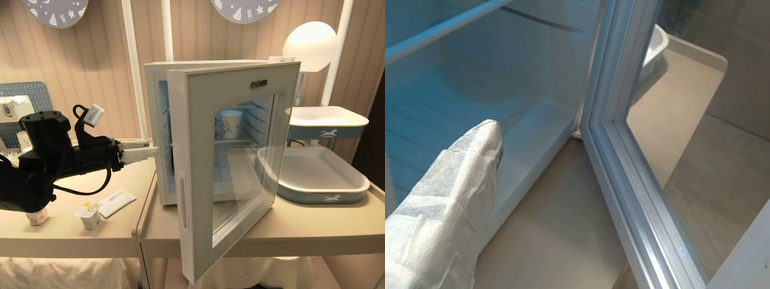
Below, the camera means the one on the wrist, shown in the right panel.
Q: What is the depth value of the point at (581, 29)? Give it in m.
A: Roughly 0.463 m.
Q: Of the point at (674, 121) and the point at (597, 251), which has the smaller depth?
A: Looks like the point at (597, 251).
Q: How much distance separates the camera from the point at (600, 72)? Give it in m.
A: Around 0.484 m.
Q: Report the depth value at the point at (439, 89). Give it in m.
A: Roughly 0.548 m from the viewpoint.
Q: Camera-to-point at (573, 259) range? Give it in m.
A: About 0.441 m.
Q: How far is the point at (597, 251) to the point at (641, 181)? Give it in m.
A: About 0.104 m.
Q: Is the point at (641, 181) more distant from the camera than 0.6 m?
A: no
